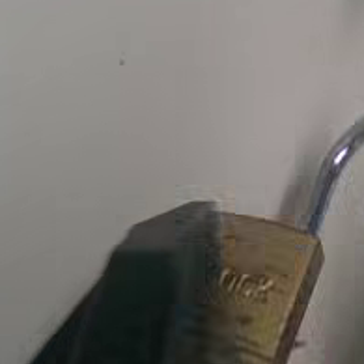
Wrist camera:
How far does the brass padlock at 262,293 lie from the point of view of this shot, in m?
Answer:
0.108 m or so.
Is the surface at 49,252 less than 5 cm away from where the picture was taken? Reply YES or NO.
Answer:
NO
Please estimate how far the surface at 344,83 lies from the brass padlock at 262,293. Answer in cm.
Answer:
Roughly 6.1 cm in a straight line.
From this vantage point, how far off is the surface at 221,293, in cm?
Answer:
Roughly 10.8 cm from the viewpoint.
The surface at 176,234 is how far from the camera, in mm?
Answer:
About 92 mm from the camera.
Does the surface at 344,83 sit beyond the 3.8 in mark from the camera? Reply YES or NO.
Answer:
YES
